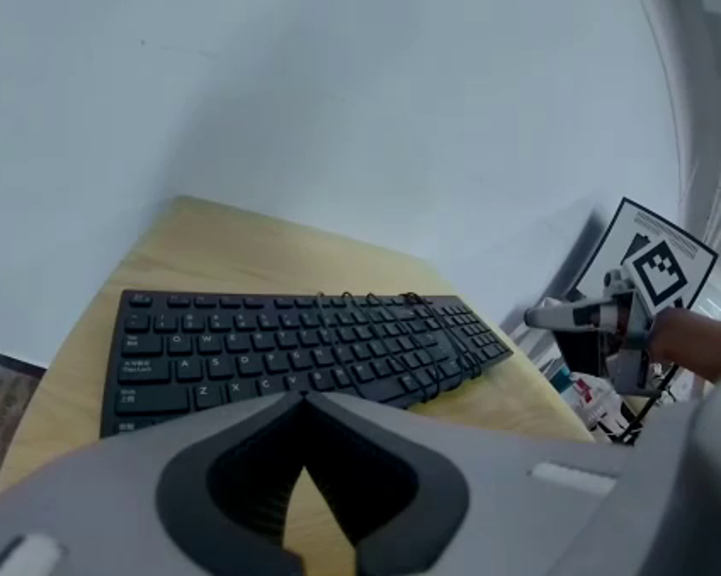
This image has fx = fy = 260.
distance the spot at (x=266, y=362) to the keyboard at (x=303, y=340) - 3.5 centimetres
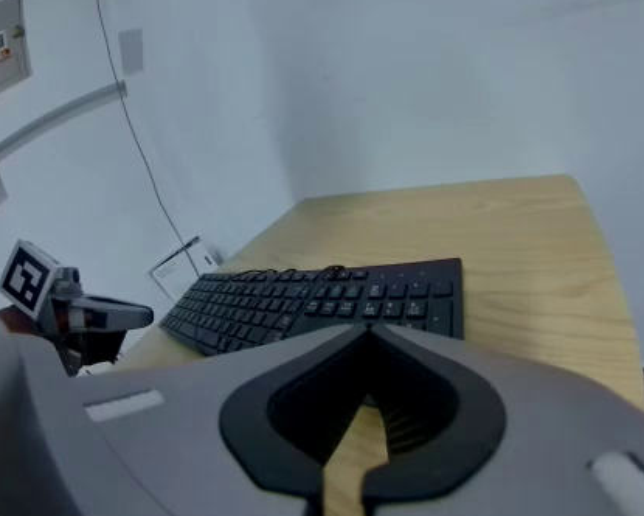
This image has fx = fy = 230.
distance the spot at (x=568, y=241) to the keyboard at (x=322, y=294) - 24.0 centimetres
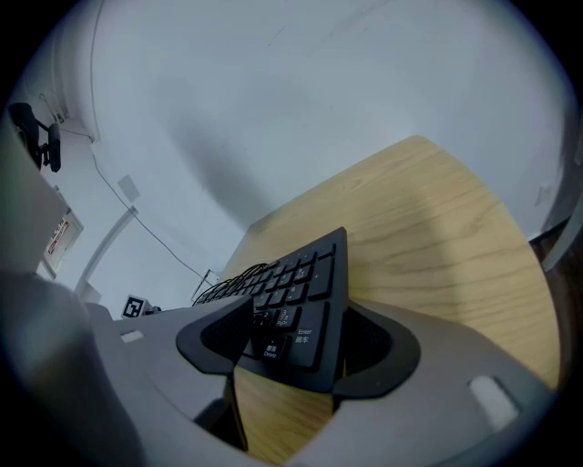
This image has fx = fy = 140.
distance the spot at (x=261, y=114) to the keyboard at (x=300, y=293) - 29.6 centimetres
